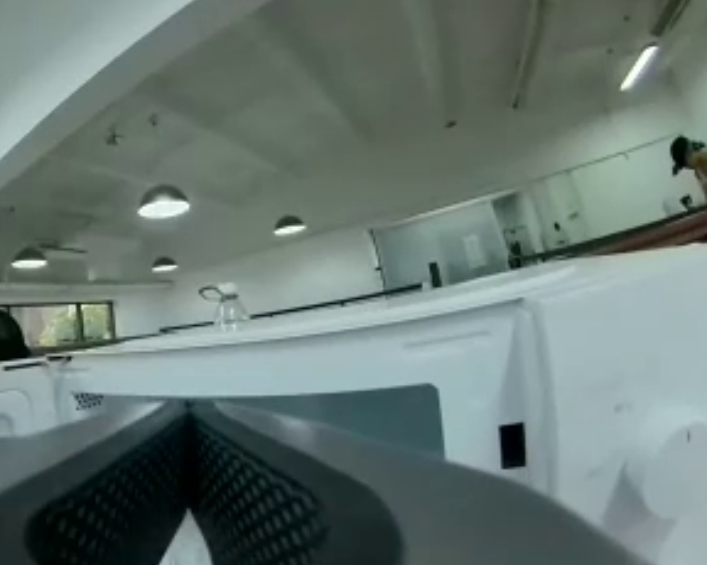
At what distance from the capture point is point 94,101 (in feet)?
4.267

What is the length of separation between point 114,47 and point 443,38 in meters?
2.841

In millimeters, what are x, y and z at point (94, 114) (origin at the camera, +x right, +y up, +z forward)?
(-1215, 830, 1375)

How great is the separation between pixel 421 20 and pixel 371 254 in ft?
10.010

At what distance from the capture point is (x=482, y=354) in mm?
187

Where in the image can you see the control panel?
(629,406)

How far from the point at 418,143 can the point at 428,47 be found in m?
1.885

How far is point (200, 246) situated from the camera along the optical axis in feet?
16.997

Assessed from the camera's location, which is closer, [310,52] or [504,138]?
[310,52]

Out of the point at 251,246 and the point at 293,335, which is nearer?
the point at 293,335

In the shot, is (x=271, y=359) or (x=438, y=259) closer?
(x=271, y=359)

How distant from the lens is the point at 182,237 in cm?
507.0

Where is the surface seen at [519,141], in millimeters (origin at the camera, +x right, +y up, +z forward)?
(2221, 1704, 4805)

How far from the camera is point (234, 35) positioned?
7.574ft

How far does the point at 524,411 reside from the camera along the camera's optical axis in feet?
0.599

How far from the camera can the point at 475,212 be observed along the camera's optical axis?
5.343 meters

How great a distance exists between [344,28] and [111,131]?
2.330 meters

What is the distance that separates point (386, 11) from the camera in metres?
2.522
